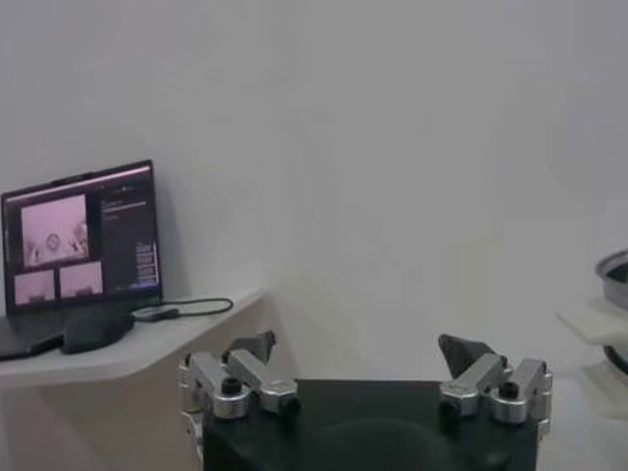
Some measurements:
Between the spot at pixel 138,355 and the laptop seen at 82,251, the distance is 44.7 cm.
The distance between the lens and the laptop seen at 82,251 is 81.0 cm.
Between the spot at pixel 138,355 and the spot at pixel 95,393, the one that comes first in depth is the spot at pixel 138,355.
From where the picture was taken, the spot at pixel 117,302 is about 76.4 cm away.
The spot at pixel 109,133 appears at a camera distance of 83.4 cm.
